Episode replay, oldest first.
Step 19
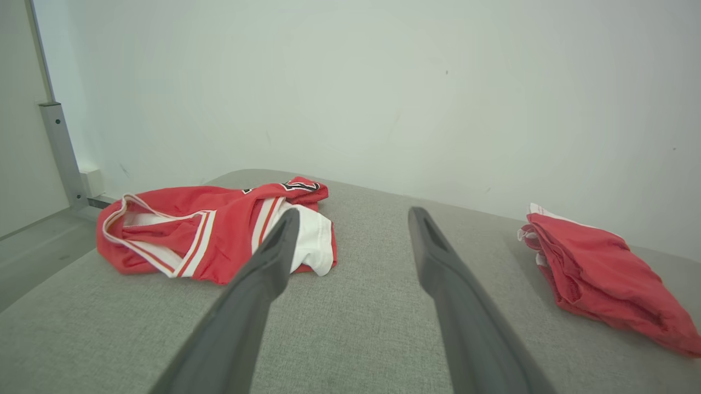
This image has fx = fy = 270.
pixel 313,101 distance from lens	63.9 centimetres
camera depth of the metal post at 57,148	67.1 centimetres
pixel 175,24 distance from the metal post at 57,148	46.7 centimetres
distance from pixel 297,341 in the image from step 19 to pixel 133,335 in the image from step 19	13.6 centimetres
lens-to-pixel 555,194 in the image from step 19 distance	64.7 centimetres
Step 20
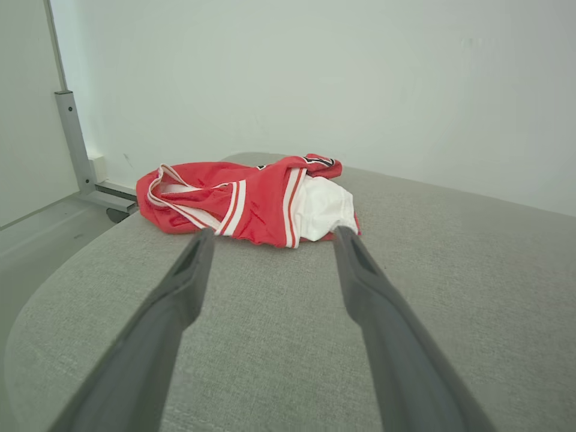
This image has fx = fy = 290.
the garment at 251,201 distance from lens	31.0 centimetres
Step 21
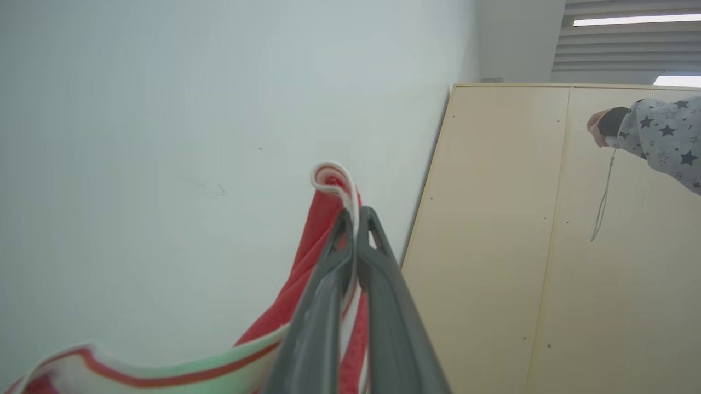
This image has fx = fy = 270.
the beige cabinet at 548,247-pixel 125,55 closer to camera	pixel 125,55
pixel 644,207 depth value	71.6 centimetres
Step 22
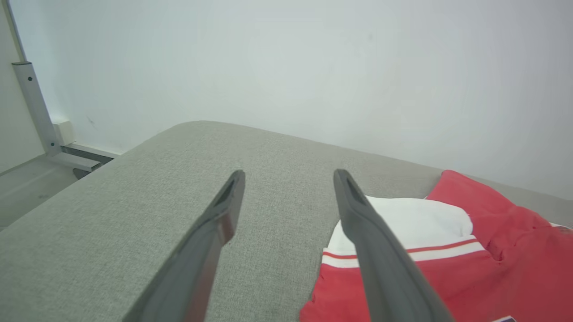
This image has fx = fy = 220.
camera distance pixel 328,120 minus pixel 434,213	38.7 centimetres
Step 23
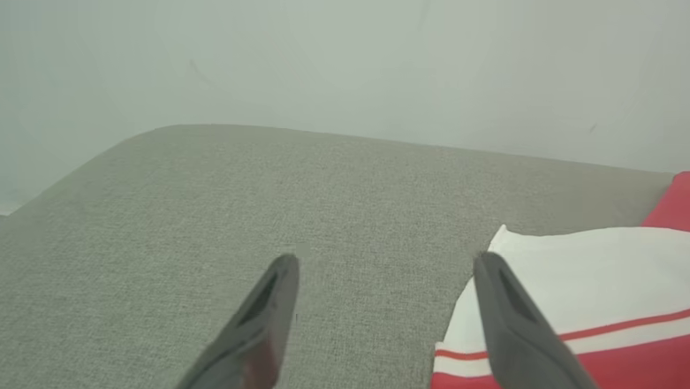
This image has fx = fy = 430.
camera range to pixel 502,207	33.8 centimetres
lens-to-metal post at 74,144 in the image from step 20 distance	80.9 centimetres
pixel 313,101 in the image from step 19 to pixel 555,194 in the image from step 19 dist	64.4 centimetres
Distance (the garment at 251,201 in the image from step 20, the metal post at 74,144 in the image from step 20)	79.7 centimetres
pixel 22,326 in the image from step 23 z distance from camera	23.5 centimetres
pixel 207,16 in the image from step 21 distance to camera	29.1 centimetres
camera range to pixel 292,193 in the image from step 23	35.3 centimetres
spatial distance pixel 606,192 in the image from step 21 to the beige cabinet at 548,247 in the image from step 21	24.6 centimetres
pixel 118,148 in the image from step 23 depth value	47.9 centimetres
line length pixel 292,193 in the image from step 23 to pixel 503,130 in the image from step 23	40.6 centimetres
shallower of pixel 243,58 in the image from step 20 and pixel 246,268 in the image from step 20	pixel 246,268 in the image from step 20
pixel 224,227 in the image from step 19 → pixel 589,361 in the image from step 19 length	37.7 centimetres
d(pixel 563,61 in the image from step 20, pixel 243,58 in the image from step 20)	63.6 centimetres
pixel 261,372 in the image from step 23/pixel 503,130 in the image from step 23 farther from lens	pixel 503,130 in the image from step 23
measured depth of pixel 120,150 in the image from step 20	89.7 centimetres
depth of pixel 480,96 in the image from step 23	62.1 centimetres
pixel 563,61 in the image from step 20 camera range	54.6 centimetres
